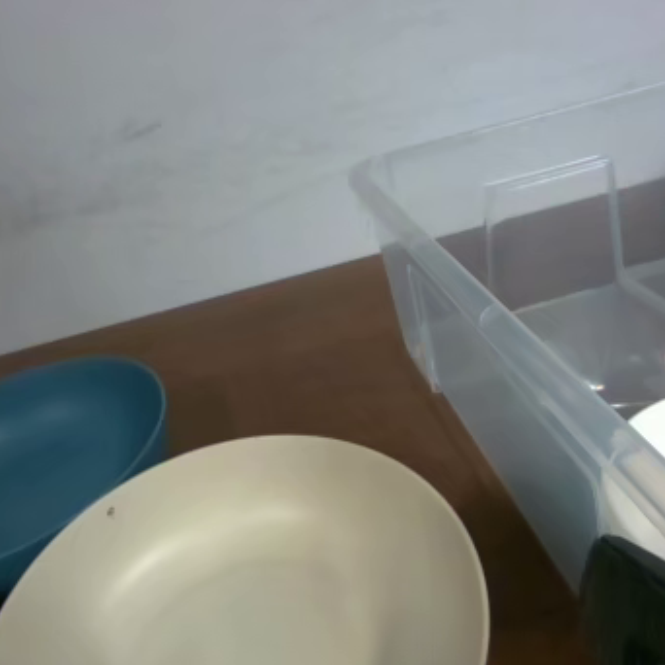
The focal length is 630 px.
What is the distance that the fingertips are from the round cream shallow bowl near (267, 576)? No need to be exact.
Around 23 centimeters to the round cream shallow bowl near (267, 576).
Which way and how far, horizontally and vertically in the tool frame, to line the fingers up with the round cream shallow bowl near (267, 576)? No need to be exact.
In the tool frame, pointing the fingers straight at the round cream shallow bowl near (267, 576) calls for a shift of 1 centimeter left and 17 centimeters down.
